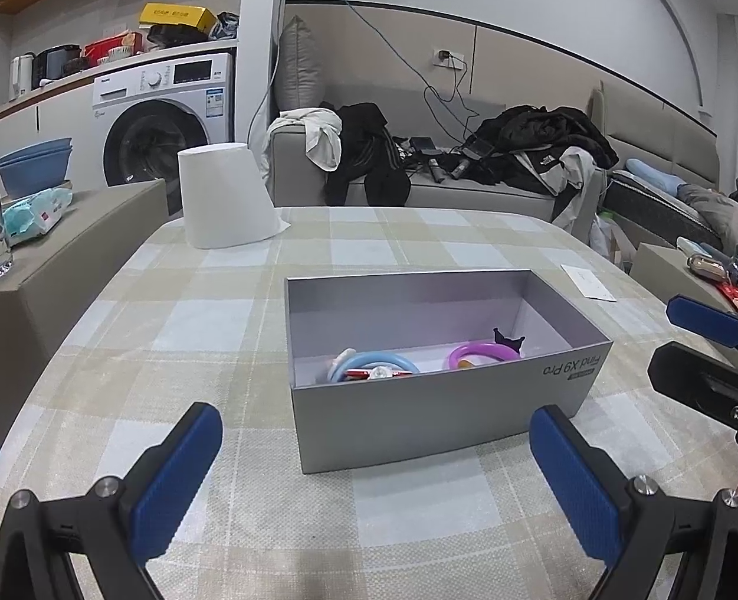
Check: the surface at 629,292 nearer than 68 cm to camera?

Yes.

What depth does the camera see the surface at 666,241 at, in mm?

I'd say 1396 mm.

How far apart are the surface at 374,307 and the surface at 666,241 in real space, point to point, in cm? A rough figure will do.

195 cm

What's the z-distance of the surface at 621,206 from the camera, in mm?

1705 mm.

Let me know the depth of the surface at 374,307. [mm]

Roughly 239 mm.

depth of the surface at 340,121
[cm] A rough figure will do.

115 cm from the camera.

